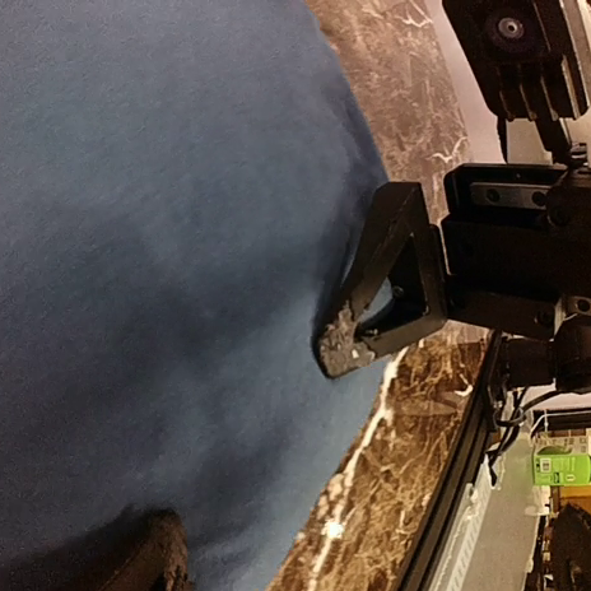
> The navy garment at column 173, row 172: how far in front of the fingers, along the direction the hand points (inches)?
1.9 inches
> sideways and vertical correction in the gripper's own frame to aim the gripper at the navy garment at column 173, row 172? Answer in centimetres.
left: 5.2 centimetres / up: 7.7 centimetres
